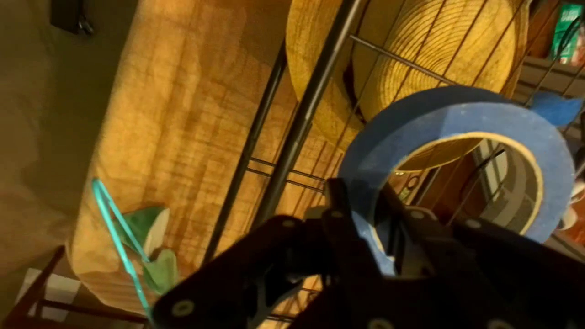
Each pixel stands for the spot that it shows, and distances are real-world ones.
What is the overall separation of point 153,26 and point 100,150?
0.737 ft

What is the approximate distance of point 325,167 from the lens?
64.4 cm

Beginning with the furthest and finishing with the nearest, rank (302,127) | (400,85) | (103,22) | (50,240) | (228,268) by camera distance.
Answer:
(50,240) → (103,22) → (400,85) → (302,127) → (228,268)

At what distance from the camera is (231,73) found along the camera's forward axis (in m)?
0.540

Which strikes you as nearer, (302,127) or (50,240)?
(302,127)

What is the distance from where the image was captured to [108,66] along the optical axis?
1208mm

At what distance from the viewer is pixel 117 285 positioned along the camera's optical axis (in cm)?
66.8

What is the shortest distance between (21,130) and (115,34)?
1.739 ft

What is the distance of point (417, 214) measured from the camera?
0.419 feet

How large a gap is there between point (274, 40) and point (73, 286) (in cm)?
164.6

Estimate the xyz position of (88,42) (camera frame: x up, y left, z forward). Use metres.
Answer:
(0.427, 0.716, 1.162)

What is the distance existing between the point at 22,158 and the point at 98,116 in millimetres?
356

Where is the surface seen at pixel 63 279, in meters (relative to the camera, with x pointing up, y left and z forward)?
(-0.529, 1.074, 1.557)

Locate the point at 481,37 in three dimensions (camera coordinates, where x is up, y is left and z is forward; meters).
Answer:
(0.124, -0.180, 0.325)

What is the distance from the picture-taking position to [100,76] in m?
1.219

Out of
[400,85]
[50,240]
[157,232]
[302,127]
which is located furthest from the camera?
[50,240]

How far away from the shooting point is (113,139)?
556 millimetres

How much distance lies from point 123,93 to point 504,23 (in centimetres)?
51.5

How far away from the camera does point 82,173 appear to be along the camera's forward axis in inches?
54.52

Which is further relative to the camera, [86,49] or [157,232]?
[86,49]

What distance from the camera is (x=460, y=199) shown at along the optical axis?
0.731 m

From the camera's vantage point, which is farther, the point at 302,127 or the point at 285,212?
the point at 285,212

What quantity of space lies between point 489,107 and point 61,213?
172.2 cm
